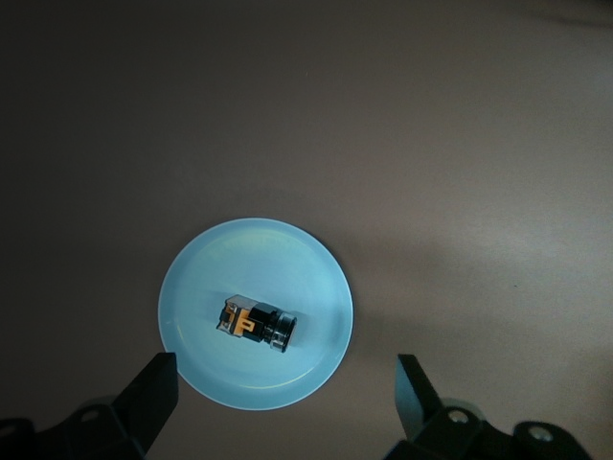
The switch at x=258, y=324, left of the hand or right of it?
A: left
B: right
A
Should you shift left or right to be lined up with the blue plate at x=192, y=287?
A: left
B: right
A
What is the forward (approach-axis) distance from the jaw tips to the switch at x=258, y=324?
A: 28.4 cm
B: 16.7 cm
B
